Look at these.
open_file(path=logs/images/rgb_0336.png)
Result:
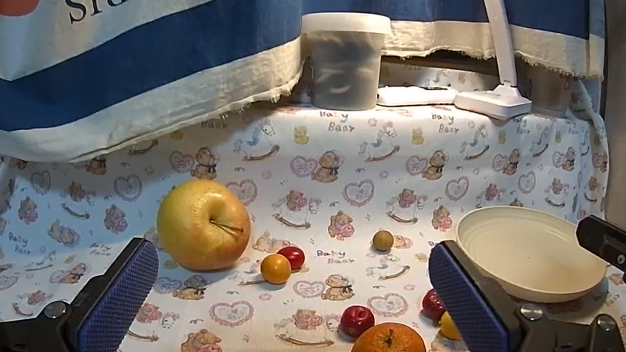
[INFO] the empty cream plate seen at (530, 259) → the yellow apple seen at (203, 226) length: 350 millimetres
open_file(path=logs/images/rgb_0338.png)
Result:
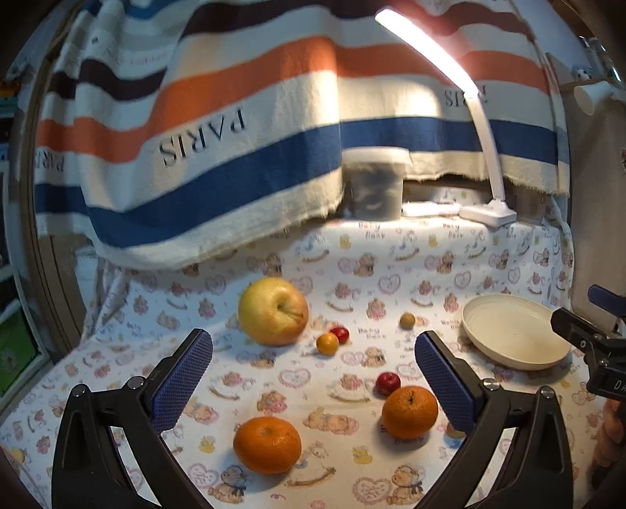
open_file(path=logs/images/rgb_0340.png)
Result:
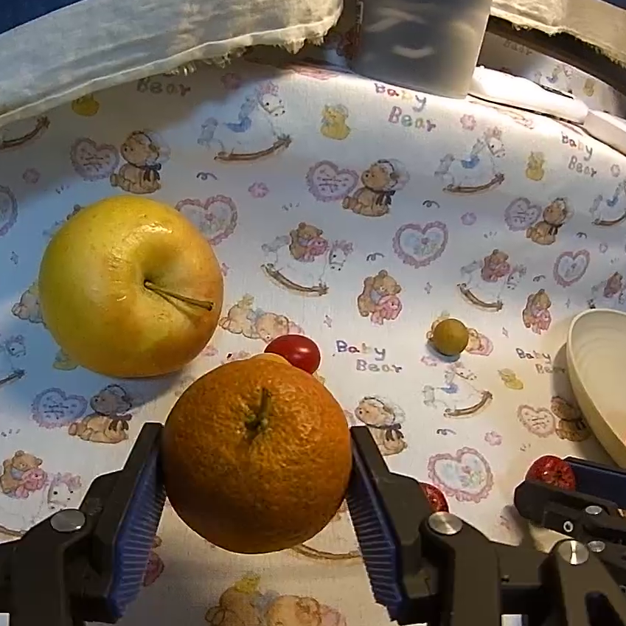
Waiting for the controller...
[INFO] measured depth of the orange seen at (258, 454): 94 millimetres
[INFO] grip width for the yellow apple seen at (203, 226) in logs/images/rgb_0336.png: 89 millimetres
